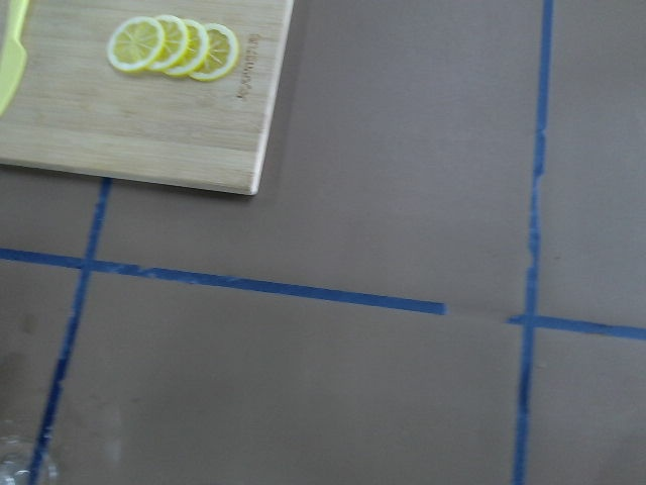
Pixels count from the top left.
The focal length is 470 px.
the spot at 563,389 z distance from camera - 391 mm
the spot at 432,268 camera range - 415 mm
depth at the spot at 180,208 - 434 mm
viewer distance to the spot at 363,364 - 400 mm
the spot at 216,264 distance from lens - 422 mm
